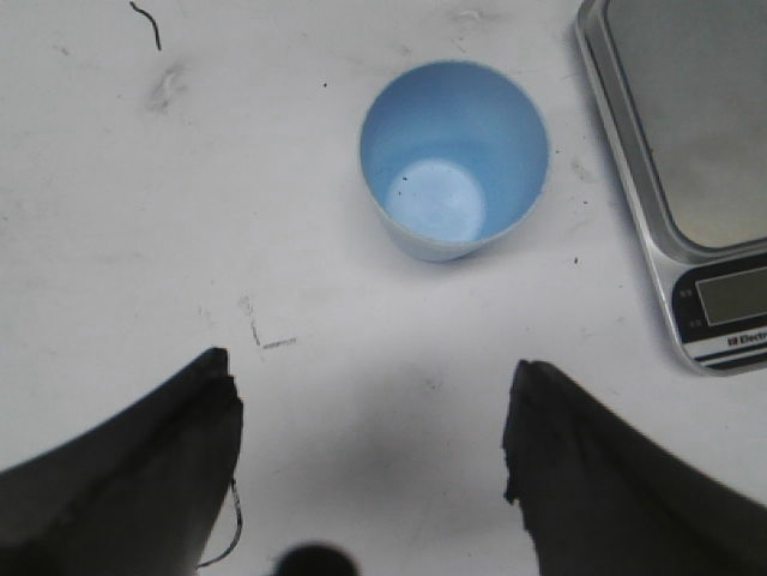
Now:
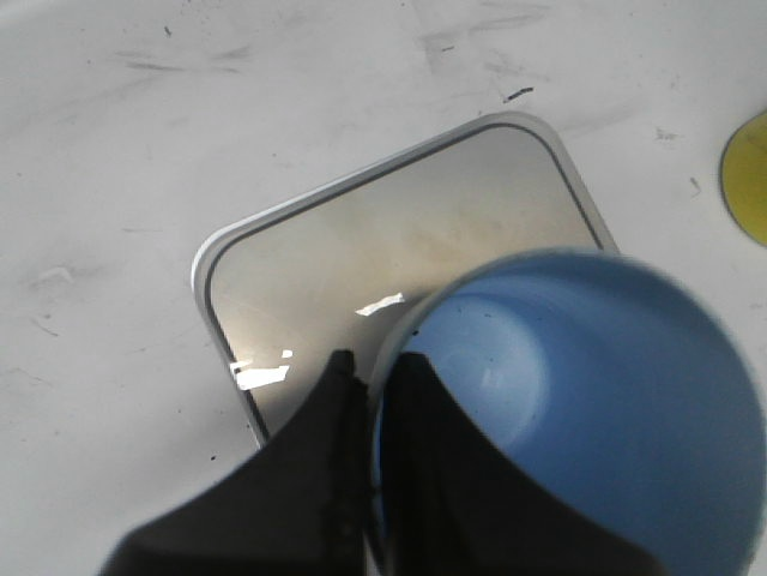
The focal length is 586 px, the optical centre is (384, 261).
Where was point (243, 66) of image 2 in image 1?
out of view
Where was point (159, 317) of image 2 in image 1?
[533, 57]
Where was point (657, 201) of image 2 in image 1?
out of view
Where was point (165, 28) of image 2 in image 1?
out of view
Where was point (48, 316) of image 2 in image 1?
[461, 42]
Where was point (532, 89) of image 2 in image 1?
out of view
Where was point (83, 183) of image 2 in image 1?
out of view
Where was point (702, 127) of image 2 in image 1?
out of view
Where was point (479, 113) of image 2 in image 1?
out of view
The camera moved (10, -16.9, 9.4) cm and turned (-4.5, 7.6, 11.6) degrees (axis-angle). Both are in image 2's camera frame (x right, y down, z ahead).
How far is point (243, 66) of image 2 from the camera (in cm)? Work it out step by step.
Same point in image 1: out of view, so can't triangulate
Depth by eye ≈ 24.7 cm
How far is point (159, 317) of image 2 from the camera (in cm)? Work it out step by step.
Same point in image 1: (533, 57)
Lens distortion: small
Corrected for the turn = (533, 57) rotated by (4.5, -7.6, -11.6) degrees = (408, -10)
Parallax in y = -10 - 317 = -327 px
Pixels from centre = -10 - 261 = -271 px
Depth = (focal length × move down - pixels from centre × move ahead) / parallax = (586 × (-16.9) - (-271) × 9.4) / (-327) = (-9903.4 - (-2547.4)) / (-327) = -7356 / (-327) = 22.5 cm
